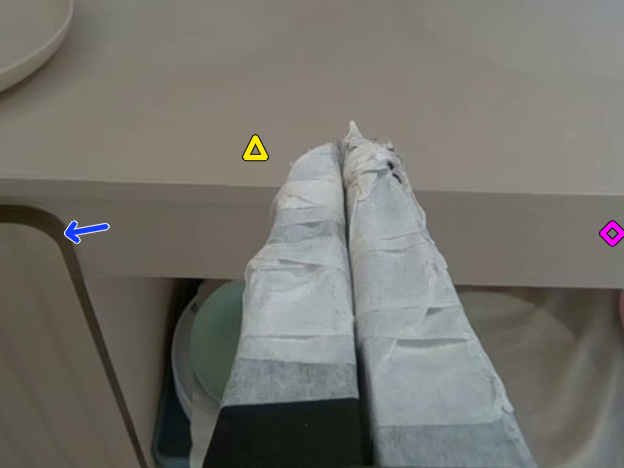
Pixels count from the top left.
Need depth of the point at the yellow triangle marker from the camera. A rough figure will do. 372 mm
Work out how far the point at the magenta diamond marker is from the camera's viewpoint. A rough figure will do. 385 mm
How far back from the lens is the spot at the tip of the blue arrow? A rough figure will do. 377 mm
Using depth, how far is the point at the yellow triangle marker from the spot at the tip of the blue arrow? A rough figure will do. 128 mm
